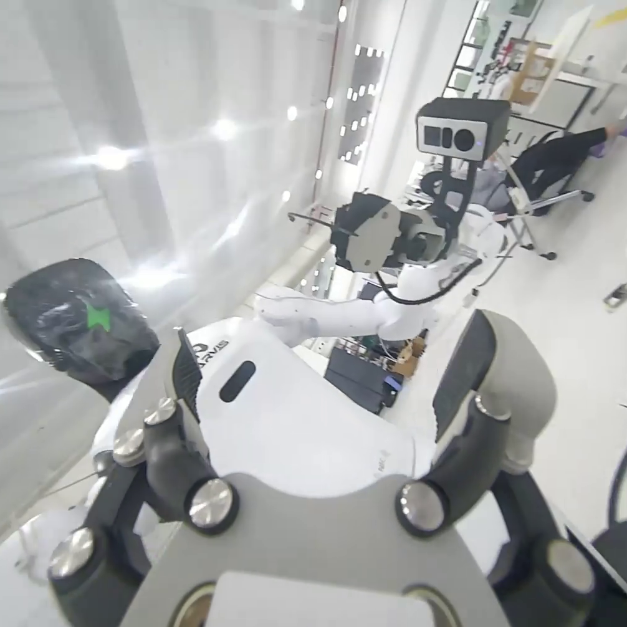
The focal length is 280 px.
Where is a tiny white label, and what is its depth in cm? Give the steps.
Pixel: (257, 616)
Endpoints: (209, 614), (431, 614)
Apparent size = 431 - 209 = 222 px
Real size ≈ 3.6 cm
Depth = focal length × real size / apparent size = 280 × 3.6 / 222 = 4.5 cm
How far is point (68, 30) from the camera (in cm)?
307.8
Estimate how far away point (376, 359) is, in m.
4.964
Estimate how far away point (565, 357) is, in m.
1.557
